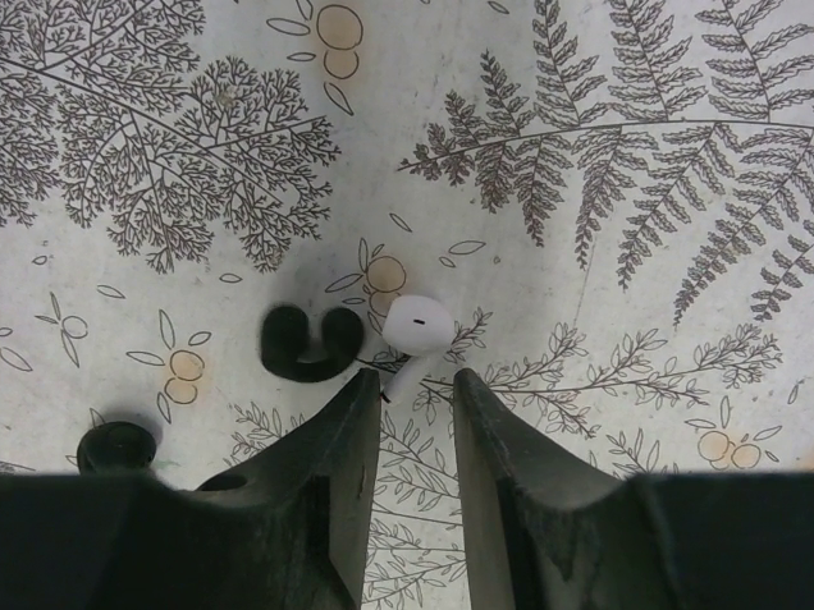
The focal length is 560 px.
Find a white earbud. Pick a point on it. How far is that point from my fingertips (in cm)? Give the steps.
Where the fingertips would meet: at (415, 381), depth ≈ 14.9 cm
White earbud: at (419, 326), depth ≈ 14.8 cm
Ahead = object depth − fingertip depth = 14.8 − 14.9 = -0.1 cm
Right of the fingertips ≈ 0.1 cm
Down from the fingertips ≈ -1.5 cm
Straight-line distance = √(ahead² + right² + down²) = √((-0.1)² + 0.1² + (-1.5)²) = 1.5 cm
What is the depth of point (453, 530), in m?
0.166
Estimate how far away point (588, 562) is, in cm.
4.4
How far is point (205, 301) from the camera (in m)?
0.147
